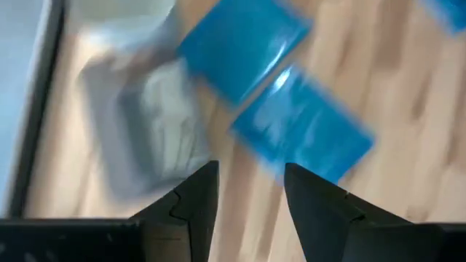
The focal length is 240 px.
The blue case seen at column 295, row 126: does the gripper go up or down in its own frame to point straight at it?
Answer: down
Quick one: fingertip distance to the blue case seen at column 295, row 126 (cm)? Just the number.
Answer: 27.1
